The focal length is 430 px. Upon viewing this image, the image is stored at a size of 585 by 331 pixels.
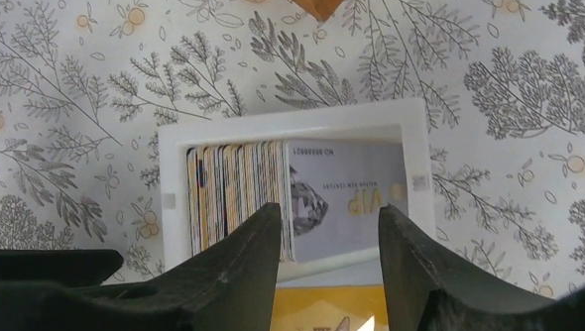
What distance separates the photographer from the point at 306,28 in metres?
0.26

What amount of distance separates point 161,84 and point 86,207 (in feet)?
0.32

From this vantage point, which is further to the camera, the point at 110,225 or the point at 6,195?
the point at 6,195

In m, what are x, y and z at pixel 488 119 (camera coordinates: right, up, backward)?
(0.110, 0.026, -0.232)

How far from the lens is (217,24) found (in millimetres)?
281

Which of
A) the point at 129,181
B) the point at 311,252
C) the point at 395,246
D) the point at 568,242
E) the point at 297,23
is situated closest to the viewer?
the point at 395,246

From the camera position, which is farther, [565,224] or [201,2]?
[201,2]

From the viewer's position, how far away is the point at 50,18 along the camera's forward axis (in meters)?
0.32

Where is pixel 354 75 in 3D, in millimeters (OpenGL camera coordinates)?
(37, 54, -255)

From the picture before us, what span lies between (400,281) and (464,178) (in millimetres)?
155

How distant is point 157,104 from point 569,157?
253 millimetres

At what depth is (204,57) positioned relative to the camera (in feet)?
0.93

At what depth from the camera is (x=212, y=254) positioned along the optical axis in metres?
0.10

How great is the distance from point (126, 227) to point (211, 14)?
151 millimetres

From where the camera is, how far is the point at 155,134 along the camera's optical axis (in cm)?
29.1

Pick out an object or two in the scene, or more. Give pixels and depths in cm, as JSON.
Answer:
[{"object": "orange-yellow card", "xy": [328, 328], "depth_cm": 25.1}, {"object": "grey card", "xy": [343, 189], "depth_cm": 19.0}]

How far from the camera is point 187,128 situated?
0.20 meters

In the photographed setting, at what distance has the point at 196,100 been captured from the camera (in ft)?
0.93
